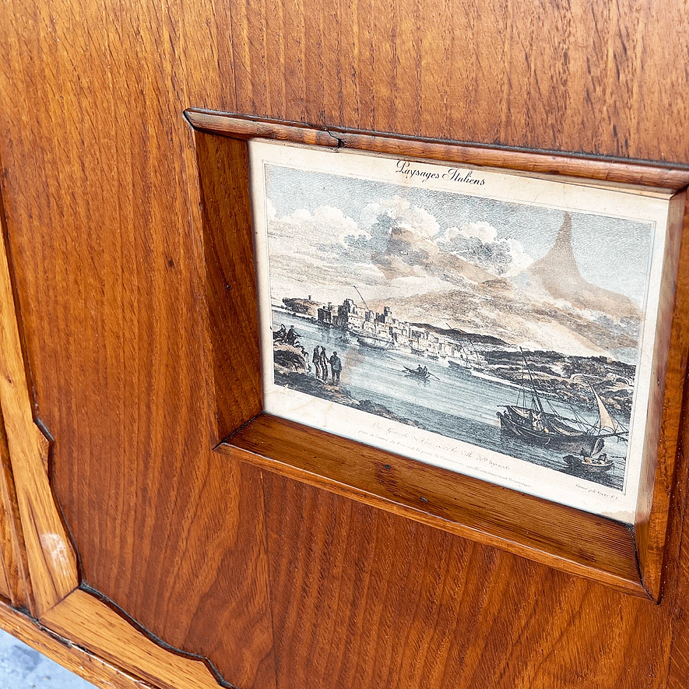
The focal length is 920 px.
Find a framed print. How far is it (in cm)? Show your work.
Location: (456, 332)
Edge pixels: (204, 210), (678, 436)
Size in pixels = sqrt((678 - 204)^2 + (436 - 210)^2) = 525 px
Real size ≈ 19.0 cm
Distance = focal length * real size / size in pixels = 920 * 19.0 / 525 = 33.3 cm
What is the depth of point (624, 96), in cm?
27.6
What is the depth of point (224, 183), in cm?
35.9
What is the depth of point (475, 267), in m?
0.324
